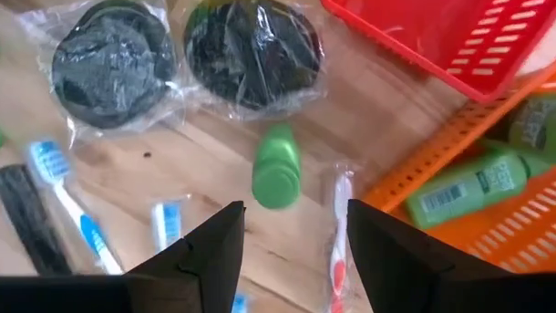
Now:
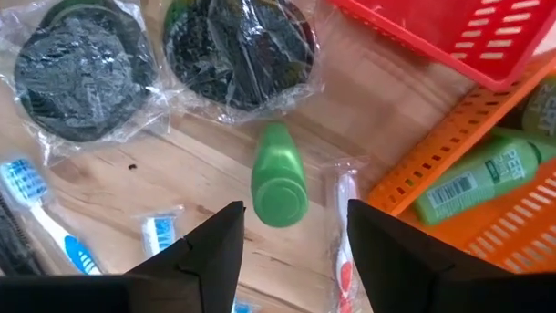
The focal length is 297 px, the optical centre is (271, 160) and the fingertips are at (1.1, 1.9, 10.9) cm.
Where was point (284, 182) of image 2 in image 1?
[281, 169]
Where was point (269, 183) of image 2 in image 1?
[268, 170]
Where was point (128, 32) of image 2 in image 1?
[155, 33]
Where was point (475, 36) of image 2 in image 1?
[470, 53]
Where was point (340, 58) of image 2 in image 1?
[344, 68]
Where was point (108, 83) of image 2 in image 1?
[132, 77]
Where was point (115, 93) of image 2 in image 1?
[138, 87]
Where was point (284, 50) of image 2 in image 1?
[293, 57]
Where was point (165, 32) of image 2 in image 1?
[187, 34]
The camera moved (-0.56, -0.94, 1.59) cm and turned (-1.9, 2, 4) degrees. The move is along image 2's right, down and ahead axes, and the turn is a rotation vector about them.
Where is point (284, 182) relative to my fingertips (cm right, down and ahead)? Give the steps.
Same point in image 1: (281, 169)
Lens distortion: small
Corrected for the turn = (281, 169) rotated by (1.9, -2, -4) degrees = (271, 159)
Shift in y = 159 - 182 = -23 px
Pixels from centre = 159 - 160 = -1 px
Depth = (focal length · move down - pixels from centre · move ahead) / shift = (297 · (-0.94) - (-1) · 1.59) / (-23) = (-279.18 - (-1.59)) / (-23) = -277.59 / (-23) = 12.1 cm
Right of the camera = (x - centre x) · depth / focal length = (284 - 271) · 12.1 / 297 = 0.5 cm
Down from the camera = (y - centre y) · depth / focal length = (182 - 160) · 12.1 / 297 = 0.9 cm
From the fingertips = (right, down, depth) - fingertips = (0.5, 0.9, 12.1) - (1.1, 1.9, 10.9) = (-0.6, -1.0, 1.2) cm
Between the fingers? maybe
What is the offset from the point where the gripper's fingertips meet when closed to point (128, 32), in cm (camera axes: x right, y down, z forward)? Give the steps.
Same point in image 1: (155, 33)
Lens distortion: small
Corrected for the turn = (155, 33) rotated by (1.9, -2, -4) degrees = (132, 28)
Shift in x = 132 - 128 = 4 px, too small to triangulate
Depth ≈ 18.2 cm
Right of the camera ≈ -8.9 cm
Down from the camera ≈ -8.0 cm
From the fingertips = (right, down, depth) - fingertips = (-8.9, -8.0, 18.2) - (1.1, 1.9, 10.9) = (-10.0, -9.9, 7.3) cm
Between the fingers? no
